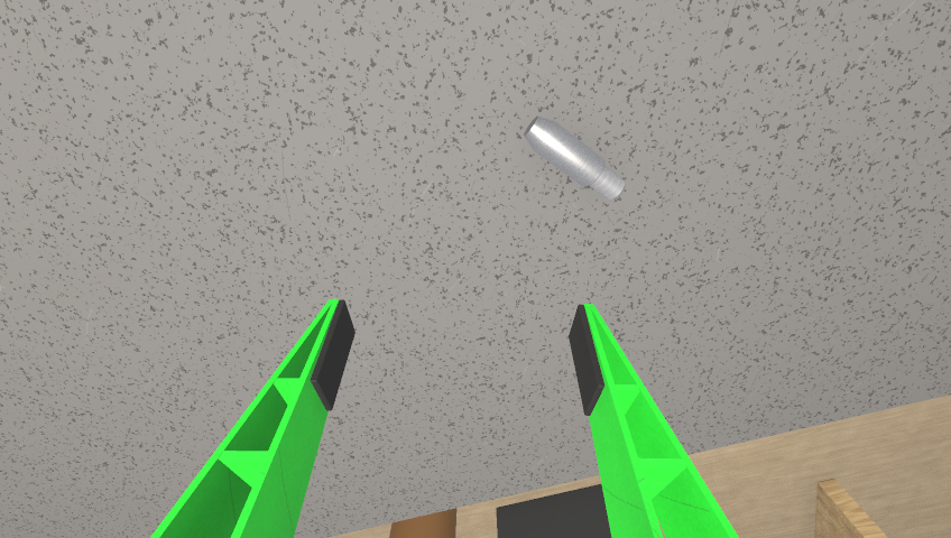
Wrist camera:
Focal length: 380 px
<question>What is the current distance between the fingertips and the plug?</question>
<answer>The plug is 7.5 cm away.</answer>
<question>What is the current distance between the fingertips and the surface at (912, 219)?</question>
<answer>The surface at (912, 219) is 20.9 cm away.</answer>
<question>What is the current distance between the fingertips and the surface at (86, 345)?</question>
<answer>The surface at (86, 345) is 21.7 cm away.</answer>
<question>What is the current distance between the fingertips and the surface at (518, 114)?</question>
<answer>The surface at (518, 114) is 8.5 cm away.</answer>
